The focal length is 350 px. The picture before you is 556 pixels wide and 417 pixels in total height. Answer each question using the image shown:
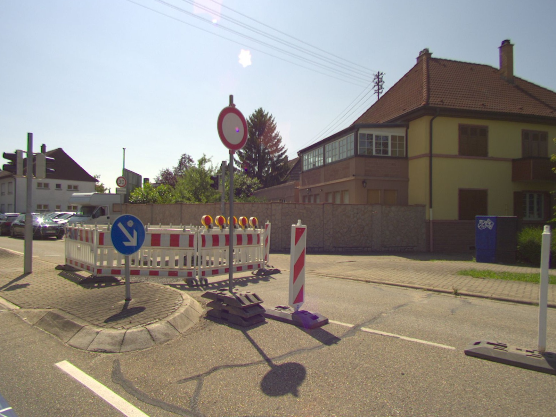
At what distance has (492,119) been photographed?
1823 centimetres

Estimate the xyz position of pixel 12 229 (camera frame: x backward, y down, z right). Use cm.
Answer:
(-2083, 128, -1689)

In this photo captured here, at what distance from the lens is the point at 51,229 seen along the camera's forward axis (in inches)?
762

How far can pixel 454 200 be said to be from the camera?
17523 millimetres

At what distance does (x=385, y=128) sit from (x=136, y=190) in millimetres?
15106

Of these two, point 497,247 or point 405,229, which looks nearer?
point 497,247

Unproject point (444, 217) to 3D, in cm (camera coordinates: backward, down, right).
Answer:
(-1730, 43, 796)

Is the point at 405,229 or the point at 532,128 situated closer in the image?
the point at 405,229

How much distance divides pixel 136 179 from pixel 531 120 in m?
22.6

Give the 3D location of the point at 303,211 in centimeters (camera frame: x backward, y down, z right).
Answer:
(-1514, 11, 109)

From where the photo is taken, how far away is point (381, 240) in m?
16.3

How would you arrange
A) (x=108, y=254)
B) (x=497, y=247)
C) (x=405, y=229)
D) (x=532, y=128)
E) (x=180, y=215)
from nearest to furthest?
(x=108, y=254)
(x=497, y=247)
(x=180, y=215)
(x=405, y=229)
(x=532, y=128)

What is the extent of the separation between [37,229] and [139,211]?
22.4 ft

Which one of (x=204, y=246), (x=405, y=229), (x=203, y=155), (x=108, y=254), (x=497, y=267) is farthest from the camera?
(x=203, y=155)

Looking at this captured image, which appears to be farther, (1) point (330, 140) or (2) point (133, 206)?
(1) point (330, 140)

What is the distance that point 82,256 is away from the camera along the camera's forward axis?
7371mm

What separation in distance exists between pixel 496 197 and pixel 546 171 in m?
2.40

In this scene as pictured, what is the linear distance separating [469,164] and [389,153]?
391 cm

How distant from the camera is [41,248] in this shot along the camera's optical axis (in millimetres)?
14080

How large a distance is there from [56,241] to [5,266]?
11.7m

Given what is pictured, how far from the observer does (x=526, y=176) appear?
58.5 ft

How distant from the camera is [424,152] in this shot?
1714 centimetres

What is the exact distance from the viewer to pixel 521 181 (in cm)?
1874
